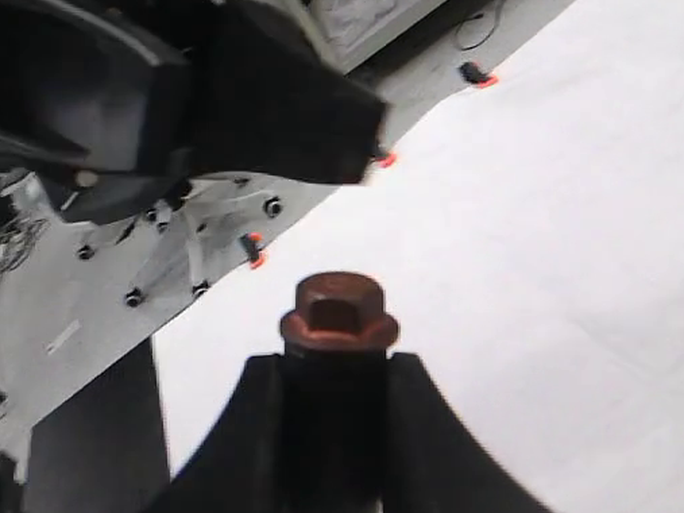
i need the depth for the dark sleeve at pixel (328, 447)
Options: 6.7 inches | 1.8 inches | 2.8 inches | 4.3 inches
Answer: 4.3 inches
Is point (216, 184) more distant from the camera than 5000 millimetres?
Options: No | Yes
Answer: No
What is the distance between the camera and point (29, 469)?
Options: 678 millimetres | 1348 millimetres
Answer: 678 millimetres
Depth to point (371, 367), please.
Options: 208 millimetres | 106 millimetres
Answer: 106 millimetres
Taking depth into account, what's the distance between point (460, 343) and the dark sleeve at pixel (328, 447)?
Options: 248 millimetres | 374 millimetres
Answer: 374 millimetres
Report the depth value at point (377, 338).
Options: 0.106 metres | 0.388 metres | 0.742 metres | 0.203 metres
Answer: 0.106 metres
